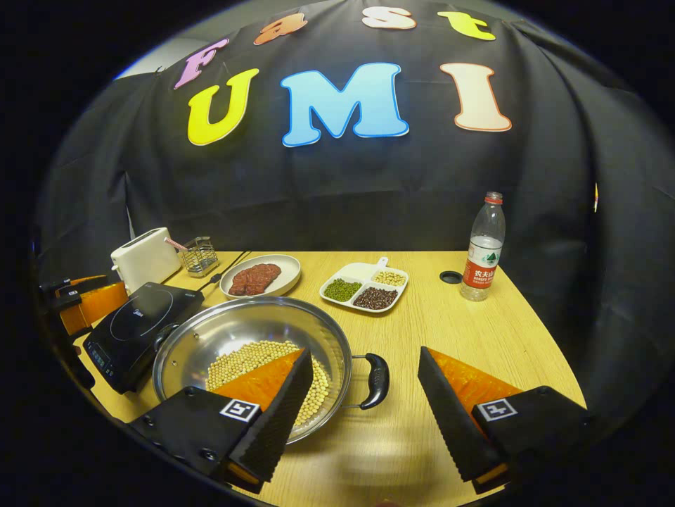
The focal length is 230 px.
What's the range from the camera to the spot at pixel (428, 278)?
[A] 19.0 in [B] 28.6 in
A

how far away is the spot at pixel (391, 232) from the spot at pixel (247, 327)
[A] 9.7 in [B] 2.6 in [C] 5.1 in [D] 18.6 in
D

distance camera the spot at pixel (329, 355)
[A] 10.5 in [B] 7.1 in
A

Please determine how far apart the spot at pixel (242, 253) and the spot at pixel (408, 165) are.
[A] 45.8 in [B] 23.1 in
B

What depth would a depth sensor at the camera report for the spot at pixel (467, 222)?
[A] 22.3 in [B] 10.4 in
A

